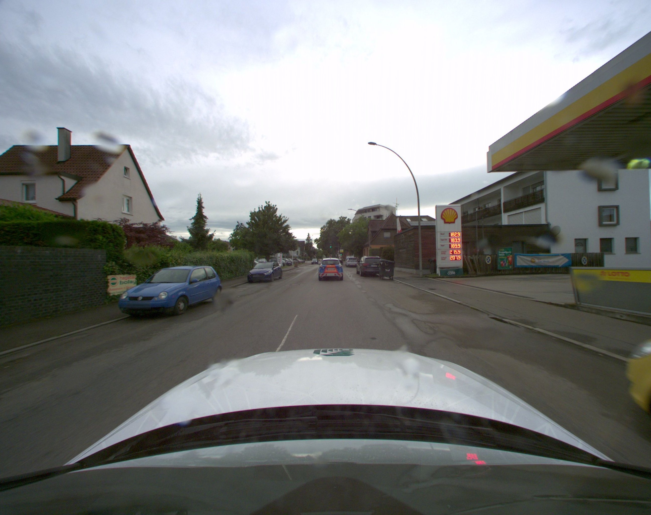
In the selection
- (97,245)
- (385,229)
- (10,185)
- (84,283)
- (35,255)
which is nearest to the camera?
(35,255)

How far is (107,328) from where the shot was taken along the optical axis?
609 cm

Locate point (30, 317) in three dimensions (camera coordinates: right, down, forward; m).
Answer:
(-7.95, 1.60, 6.46)

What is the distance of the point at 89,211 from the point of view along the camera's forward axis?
53.5 ft

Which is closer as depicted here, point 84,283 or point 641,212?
point 84,283

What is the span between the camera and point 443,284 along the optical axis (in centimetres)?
1338

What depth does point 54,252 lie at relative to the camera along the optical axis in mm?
7042

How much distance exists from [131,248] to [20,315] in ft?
14.9

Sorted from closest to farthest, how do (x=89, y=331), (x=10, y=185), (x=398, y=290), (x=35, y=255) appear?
(x=89, y=331) < (x=35, y=255) < (x=398, y=290) < (x=10, y=185)

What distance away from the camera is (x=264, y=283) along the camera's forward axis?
1679cm

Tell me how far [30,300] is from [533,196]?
3332 centimetres

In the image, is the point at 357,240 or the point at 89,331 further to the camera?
the point at 357,240

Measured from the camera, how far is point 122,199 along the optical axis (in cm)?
1925

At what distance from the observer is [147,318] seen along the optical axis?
6.94m

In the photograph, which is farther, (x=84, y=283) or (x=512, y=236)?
(x=512, y=236)

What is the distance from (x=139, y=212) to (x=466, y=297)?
24785 mm

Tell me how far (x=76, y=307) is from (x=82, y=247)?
2.16m

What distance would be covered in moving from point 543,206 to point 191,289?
26.5 m

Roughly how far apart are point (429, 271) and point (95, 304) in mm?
20065

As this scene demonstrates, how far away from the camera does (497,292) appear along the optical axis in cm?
993

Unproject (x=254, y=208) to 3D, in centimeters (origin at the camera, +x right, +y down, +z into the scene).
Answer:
(-990, -610, 3194)

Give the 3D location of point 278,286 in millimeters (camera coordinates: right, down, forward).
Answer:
(-3074, 1778, 14624)

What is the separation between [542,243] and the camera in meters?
19.9
